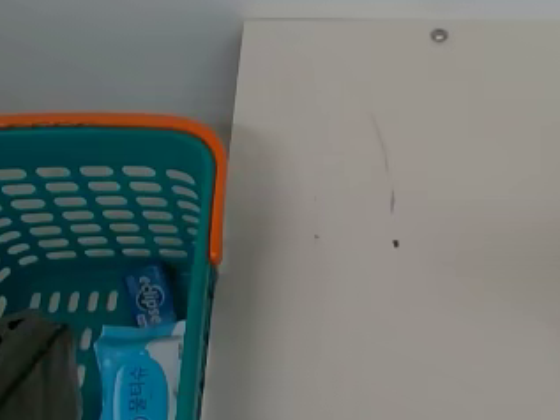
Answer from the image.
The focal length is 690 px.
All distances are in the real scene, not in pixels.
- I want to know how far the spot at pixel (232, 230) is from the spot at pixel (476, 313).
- Around 7.4 inches.
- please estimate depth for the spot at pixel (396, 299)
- Around 18.6 inches.
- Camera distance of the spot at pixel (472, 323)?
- Around 18.0 inches.
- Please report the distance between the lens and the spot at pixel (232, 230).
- Around 20.4 inches.
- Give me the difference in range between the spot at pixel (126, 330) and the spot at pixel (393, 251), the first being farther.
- Around 4.0 inches.
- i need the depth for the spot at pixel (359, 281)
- Around 19.0 inches.
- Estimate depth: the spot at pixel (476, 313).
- Around 18.1 inches.
